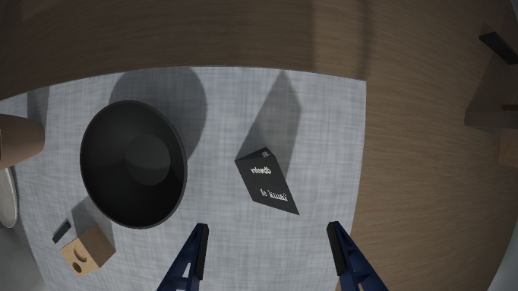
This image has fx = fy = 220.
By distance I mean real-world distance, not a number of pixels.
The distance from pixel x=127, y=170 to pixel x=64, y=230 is 17.0 cm.
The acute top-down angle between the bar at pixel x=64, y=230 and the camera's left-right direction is 34 degrees.
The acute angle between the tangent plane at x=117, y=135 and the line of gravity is 40 degrees.
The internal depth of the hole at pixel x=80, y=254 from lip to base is 0.4 cm.
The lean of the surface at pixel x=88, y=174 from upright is 17 degrees.
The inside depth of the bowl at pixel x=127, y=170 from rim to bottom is 4.6 cm.
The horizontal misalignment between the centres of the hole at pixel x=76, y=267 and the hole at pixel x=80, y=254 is 3.0 cm.
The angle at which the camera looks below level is 84 degrees.
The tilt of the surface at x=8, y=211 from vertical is 90 degrees.
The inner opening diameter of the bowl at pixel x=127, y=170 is 11.6 cm.
